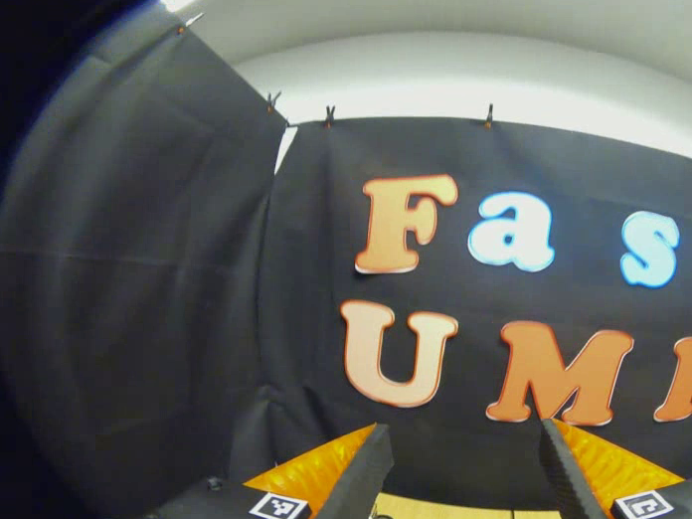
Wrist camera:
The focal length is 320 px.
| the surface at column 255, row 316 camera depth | 83.1 centimetres |
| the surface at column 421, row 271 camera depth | 70.5 centimetres |
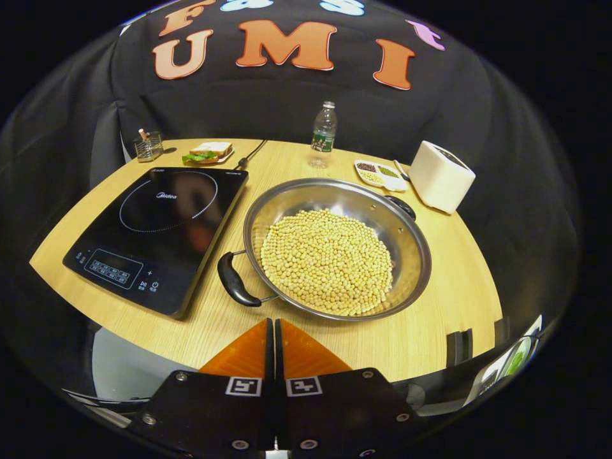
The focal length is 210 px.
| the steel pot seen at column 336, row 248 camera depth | 32.4 centimetres |
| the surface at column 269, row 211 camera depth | 31.6 centimetres |
